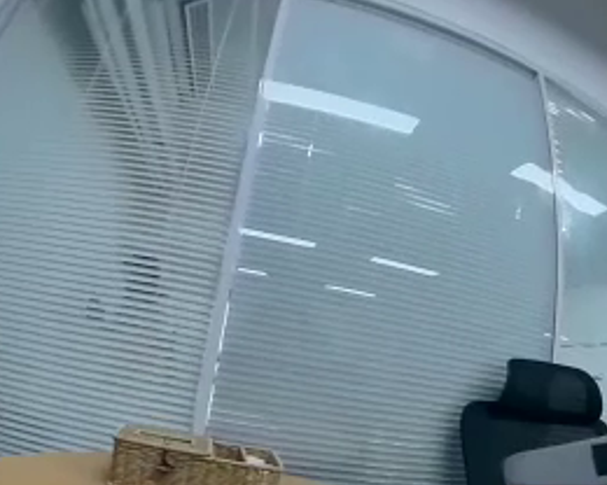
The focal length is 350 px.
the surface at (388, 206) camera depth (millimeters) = 1096
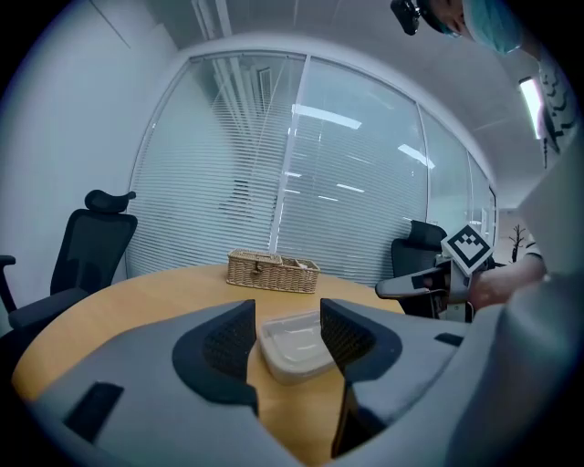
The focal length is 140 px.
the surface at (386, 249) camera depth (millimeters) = 812
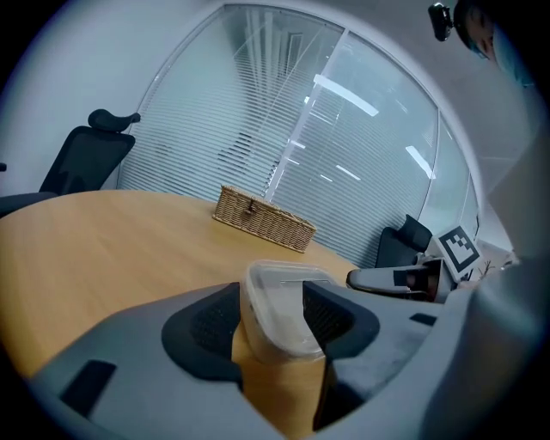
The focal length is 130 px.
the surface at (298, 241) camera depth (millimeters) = 396
